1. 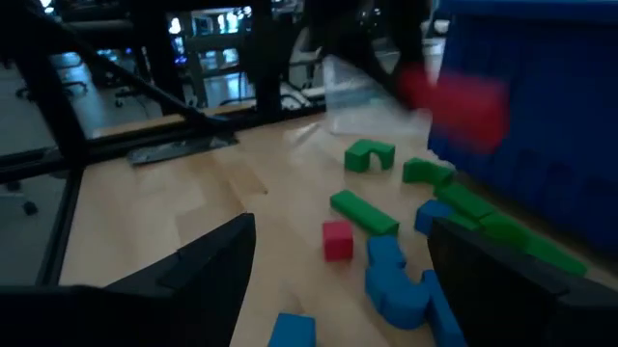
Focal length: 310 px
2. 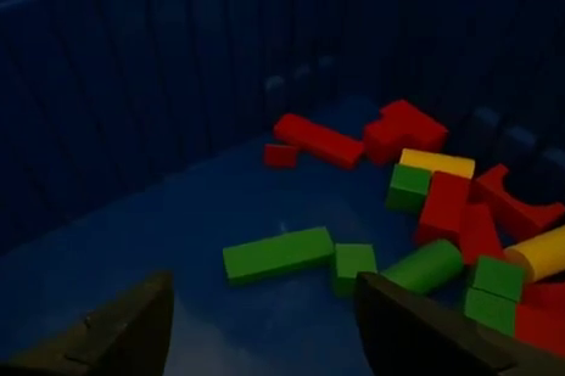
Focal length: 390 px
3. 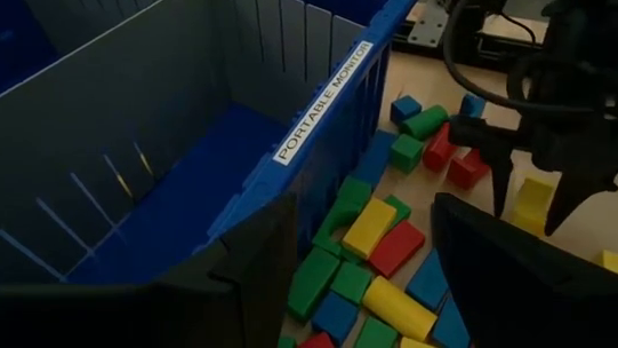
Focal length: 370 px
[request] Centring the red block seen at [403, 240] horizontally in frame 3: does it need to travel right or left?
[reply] left
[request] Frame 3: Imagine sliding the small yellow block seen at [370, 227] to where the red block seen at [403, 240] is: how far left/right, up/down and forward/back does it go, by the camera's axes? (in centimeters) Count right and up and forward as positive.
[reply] [+3.4, -1.4, +0.5]
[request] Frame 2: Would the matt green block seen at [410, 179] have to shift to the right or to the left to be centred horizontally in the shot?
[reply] left
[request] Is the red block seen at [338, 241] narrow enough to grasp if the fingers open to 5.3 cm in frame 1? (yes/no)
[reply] yes
